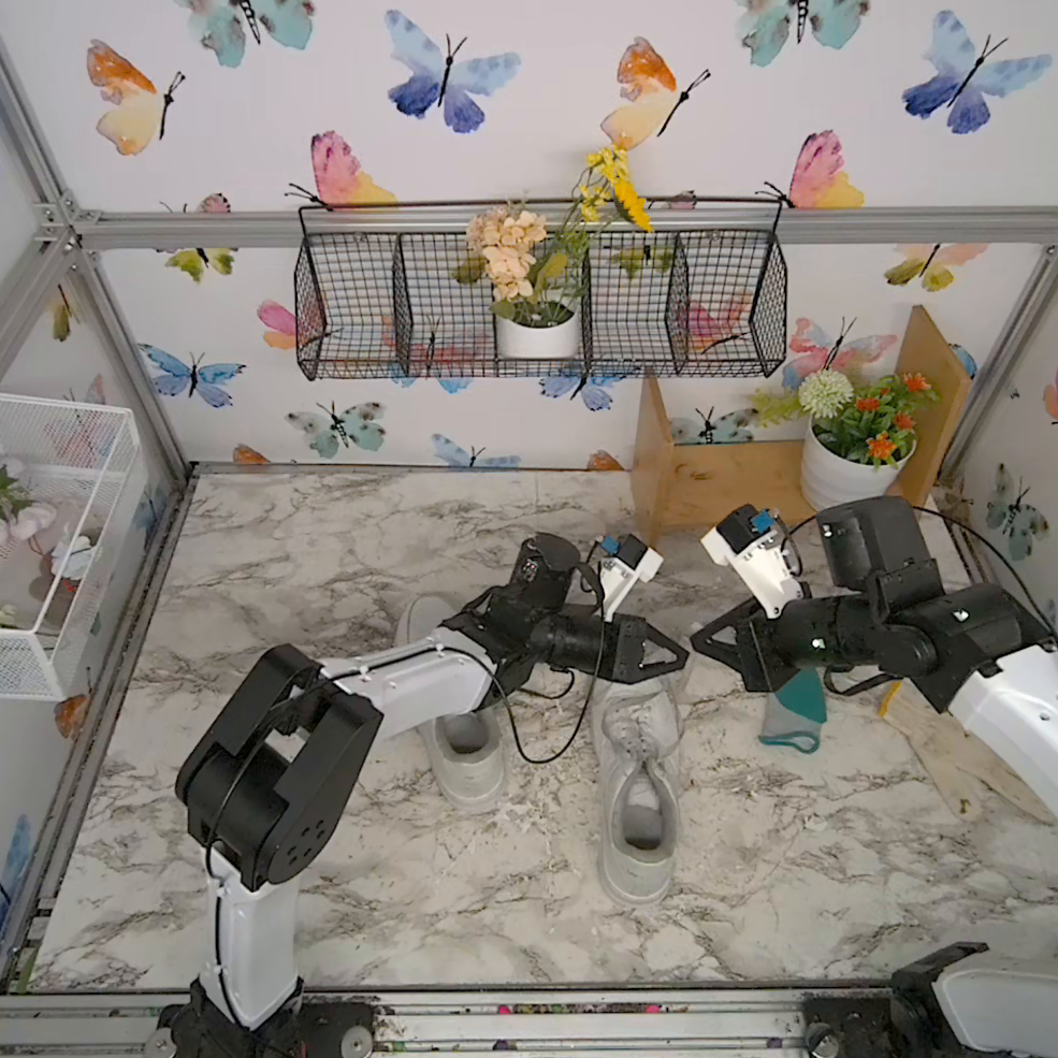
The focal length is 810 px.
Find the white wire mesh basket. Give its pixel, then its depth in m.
(9, 562), 0.753 m
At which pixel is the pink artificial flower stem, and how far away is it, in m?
(6, 508), 0.757 m
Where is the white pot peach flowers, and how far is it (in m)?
(529, 264), 0.840 m
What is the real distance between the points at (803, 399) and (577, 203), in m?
0.39
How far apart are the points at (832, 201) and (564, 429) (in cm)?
44.2
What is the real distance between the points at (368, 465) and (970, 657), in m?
0.93
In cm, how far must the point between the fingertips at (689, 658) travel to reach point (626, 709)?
10.6
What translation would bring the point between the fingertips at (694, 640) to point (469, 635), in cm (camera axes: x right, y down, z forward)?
-20.7, -1.0, -4.8
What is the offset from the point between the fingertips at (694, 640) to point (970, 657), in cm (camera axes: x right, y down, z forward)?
12.3, -1.8, -24.6
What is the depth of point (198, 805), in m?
0.52
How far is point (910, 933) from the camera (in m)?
0.82
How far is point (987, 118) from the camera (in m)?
0.89
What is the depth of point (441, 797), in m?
0.90
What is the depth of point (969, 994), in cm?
63.0
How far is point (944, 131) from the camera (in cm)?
89.9
